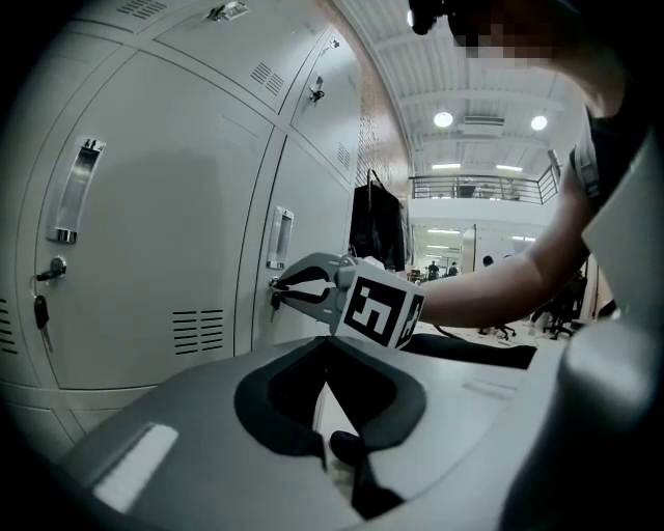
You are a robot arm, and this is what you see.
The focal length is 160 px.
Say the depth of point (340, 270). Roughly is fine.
19 centimetres

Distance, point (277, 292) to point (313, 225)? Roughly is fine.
16 centimetres

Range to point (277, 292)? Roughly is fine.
25 centimetres

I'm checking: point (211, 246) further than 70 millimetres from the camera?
Yes

